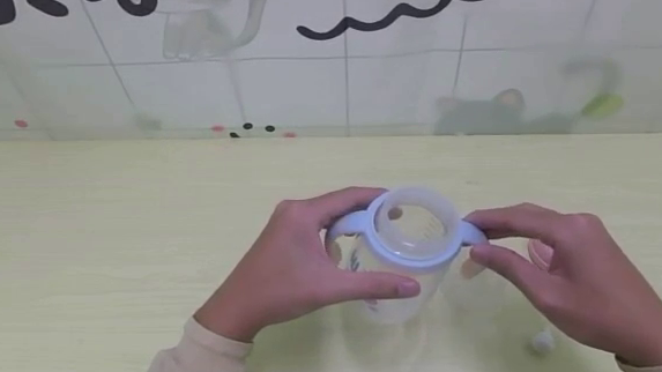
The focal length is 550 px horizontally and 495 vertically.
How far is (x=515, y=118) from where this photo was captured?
0.64m

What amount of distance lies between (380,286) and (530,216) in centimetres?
11.0

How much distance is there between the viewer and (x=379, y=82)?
0.59 meters

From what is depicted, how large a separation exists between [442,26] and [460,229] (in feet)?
0.82

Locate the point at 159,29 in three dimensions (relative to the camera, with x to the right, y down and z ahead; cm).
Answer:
(-16.6, -16.7, 52.1)

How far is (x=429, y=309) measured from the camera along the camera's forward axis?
526 mm

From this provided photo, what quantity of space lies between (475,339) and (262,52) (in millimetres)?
356

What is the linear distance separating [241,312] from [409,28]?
329mm

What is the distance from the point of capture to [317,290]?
0.38m

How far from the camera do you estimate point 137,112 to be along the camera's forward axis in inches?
25.04

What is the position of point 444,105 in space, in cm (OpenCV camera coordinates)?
(13.1, -10.1, 62.4)

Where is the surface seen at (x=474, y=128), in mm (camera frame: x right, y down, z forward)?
(173, -76, 655)

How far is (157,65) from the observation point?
566mm

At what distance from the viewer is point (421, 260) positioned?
370 mm

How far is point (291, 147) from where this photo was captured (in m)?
0.66

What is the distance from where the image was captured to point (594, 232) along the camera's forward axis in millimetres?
340
